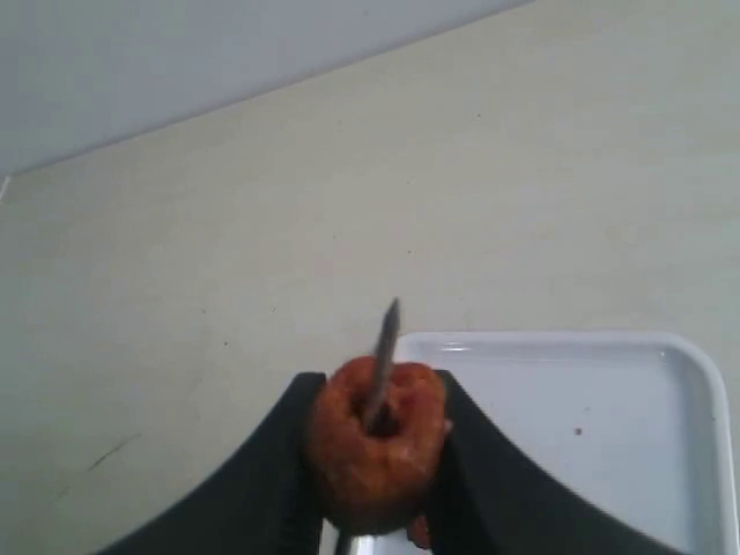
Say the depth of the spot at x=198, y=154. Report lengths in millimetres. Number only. 592
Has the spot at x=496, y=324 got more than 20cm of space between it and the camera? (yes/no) yes
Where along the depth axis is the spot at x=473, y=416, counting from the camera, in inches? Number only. 3.8
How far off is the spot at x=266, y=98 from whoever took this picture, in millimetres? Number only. 569
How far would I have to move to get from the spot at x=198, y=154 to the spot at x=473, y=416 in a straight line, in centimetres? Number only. 54.9
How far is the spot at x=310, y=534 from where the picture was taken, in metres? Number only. 0.093
